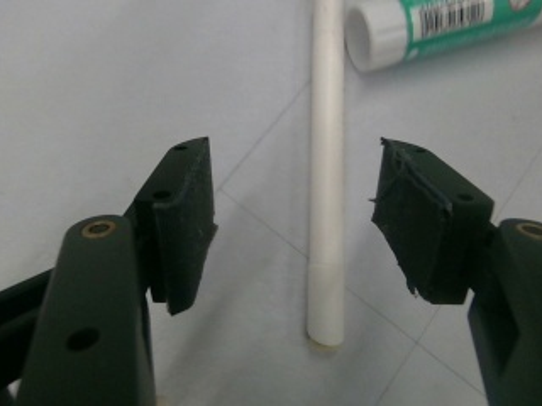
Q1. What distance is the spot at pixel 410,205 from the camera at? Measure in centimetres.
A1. Its depth is about 9.4 centimetres.

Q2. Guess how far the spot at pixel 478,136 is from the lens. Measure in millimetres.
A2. Looks like 149 millimetres.

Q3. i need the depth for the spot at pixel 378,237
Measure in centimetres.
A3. It's roughly 13.9 centimetres from the lens.

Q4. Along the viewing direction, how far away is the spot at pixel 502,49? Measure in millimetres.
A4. 158 millimetres, roughly.

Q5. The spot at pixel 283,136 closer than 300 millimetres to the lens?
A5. yes

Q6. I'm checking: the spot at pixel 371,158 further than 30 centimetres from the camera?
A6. no

